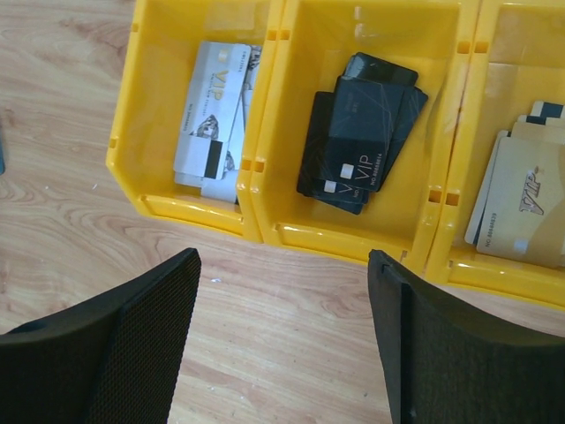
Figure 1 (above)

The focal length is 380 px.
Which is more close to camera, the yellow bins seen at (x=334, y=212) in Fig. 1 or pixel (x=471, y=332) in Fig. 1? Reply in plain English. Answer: It's pixel (x=471, y=332) in Fig. 1.
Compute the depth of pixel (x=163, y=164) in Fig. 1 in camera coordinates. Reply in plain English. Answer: It's about 34.1cm away.
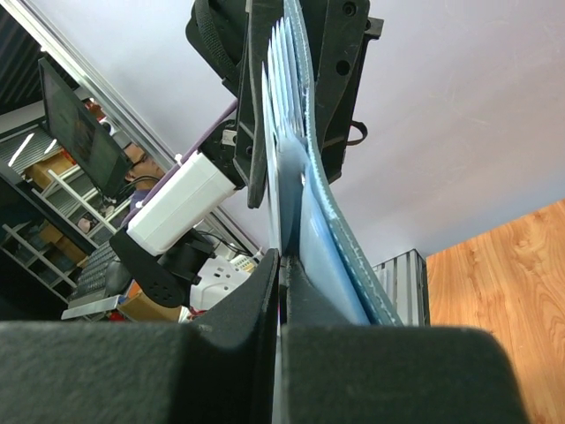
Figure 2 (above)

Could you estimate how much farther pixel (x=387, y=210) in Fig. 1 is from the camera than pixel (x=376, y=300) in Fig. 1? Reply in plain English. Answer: Close to 16.4cm.
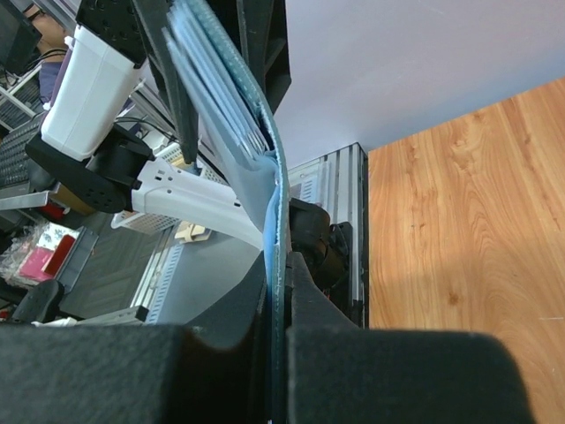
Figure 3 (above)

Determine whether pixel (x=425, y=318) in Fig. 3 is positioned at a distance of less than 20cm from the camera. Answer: nope
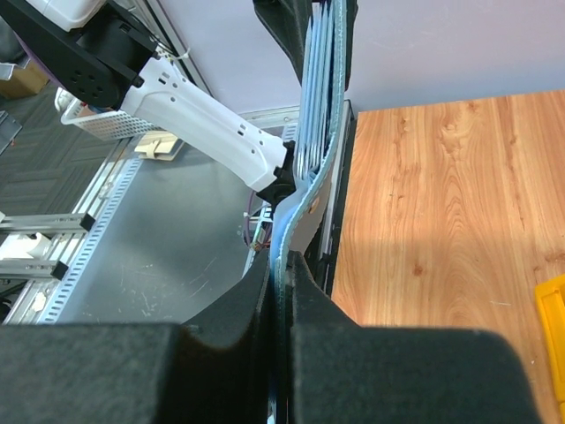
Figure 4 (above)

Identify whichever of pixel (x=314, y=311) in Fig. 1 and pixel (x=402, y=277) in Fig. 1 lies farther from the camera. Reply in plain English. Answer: The farther one is pixel (x=314, y=311) in Fig. 1.
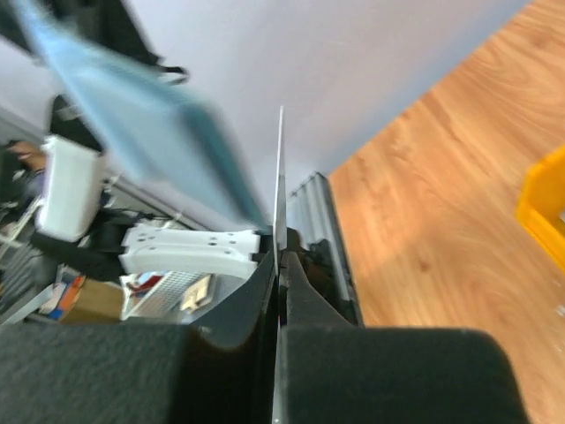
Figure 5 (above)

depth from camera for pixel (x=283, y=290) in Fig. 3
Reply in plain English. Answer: Depth: 10.1cm.
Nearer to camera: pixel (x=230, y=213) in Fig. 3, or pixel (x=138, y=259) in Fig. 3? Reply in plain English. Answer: Pixel (x=230, y=213) in Fig. 3, by the look of it.
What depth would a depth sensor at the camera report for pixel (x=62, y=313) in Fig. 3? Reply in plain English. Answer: Close to 189.3cm.
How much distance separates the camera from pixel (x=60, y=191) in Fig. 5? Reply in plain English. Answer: I'd say 45.9cm.
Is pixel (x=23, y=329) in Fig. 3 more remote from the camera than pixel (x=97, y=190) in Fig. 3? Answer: nope
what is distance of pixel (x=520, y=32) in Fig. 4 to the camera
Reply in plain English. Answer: Approximately 58.5cm.
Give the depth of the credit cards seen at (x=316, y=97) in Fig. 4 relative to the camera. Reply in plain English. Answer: It's 13.0cm away.
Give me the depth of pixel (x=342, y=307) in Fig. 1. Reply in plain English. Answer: About 31.0cm from the camera.
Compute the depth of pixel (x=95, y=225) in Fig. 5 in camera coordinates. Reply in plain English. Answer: I'd estimate 55.7cm.
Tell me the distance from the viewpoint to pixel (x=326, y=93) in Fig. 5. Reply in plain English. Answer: Somewhere near 74.4cm.
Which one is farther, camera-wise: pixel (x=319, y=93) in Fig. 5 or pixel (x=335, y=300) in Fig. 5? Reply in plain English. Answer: pixel (x=319, y=93) in Fig. 5
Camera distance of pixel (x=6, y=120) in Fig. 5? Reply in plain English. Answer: 73.0cm.
